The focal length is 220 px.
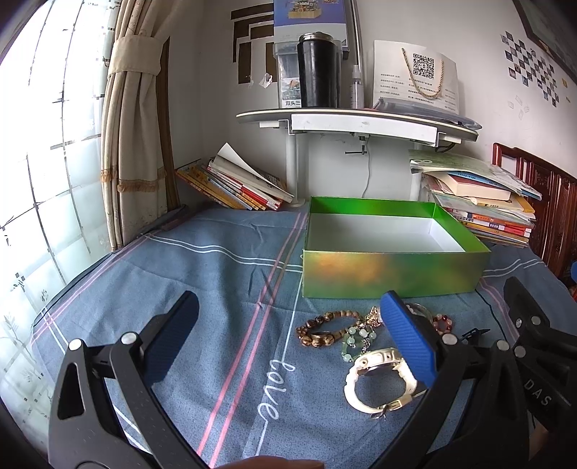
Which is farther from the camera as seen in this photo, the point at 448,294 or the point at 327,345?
the point at 448,294

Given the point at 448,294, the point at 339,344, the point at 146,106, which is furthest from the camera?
the point at 146,106

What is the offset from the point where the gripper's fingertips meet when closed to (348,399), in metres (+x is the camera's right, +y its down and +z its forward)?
(0.050, 0.106, 0.008)

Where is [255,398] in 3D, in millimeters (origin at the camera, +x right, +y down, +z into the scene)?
(-29, 150, 154)

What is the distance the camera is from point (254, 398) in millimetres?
154

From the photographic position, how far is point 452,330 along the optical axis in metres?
0.195

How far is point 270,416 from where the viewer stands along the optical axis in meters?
0.137

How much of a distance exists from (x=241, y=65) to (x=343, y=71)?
0.335 meters

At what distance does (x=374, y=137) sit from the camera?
0.559 metres

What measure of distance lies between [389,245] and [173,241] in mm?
438

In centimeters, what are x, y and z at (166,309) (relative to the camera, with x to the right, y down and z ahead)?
(-16.4, 10.8, 25.2)

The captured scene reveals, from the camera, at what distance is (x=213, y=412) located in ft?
0.442

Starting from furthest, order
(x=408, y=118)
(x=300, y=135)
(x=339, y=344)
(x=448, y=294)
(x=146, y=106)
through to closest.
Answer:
(x=300, y=135), (x=146, y=106), (x=408, y=118), (x=448, y=294), (x=339, y=344)

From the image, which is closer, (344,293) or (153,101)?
(344,293)

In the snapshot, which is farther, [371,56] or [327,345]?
[371,56]

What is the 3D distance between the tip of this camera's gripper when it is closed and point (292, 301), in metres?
0.156

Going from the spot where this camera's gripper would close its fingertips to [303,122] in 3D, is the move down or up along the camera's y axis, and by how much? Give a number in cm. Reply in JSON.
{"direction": "up", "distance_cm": 20.6}

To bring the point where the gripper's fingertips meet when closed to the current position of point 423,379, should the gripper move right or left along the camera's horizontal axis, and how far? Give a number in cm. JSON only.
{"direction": "right", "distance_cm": 5.0}

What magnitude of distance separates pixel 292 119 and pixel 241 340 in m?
0.324

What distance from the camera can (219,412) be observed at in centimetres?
13.5

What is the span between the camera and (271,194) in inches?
21.46

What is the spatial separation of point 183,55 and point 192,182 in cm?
40.9

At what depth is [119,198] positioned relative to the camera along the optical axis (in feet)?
1.212

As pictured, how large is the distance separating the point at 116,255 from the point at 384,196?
0.724m

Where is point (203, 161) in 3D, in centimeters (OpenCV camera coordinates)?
(-26.9, -21.4, 64.6)

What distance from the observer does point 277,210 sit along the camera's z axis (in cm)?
55.6

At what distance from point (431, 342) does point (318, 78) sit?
0.407 metres
